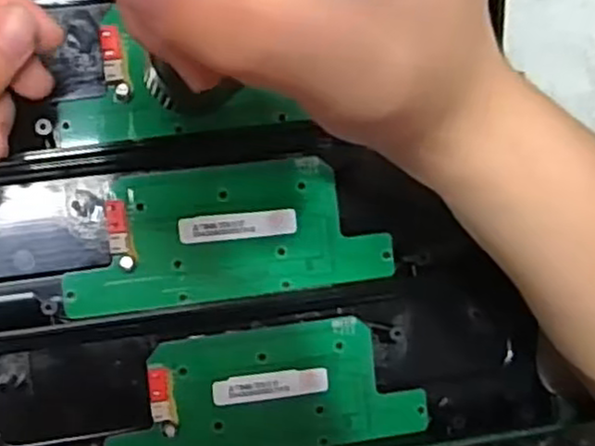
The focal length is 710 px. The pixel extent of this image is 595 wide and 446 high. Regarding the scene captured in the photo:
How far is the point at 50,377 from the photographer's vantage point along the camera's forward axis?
10.78 inches

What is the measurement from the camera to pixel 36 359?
0.274 metres

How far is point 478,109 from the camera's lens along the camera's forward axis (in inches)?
7.26

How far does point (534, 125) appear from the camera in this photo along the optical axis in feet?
0.652

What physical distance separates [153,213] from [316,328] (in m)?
0.084

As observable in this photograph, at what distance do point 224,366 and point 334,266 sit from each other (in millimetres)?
63

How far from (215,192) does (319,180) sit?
0.044 meters

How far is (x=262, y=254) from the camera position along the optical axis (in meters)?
0.299

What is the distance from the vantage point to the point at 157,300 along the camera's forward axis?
0.921 feet

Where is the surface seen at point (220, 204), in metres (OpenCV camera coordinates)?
(-0.034, -0.007, 0.293)

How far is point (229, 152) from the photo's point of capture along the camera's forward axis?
29.8 cm

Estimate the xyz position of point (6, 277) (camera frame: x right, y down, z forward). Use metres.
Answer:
(-0.120, 0.022, 0.274)

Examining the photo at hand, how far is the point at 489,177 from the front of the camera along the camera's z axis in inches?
7.76

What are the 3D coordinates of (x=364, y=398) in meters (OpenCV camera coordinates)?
(0.026, 0.075, 0.302)

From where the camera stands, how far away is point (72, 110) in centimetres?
28.2
